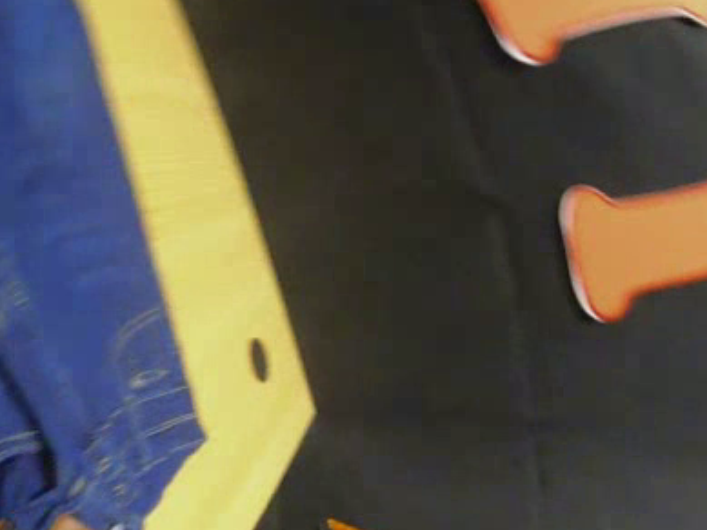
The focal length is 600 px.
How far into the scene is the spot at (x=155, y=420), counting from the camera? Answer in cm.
The camera is 35.9 cm from the spot at (x=155, y=420).

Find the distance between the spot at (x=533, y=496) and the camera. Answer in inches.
I'd estimate 24.6 in.

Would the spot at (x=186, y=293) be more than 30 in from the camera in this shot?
no

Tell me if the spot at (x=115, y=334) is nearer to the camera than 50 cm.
yes

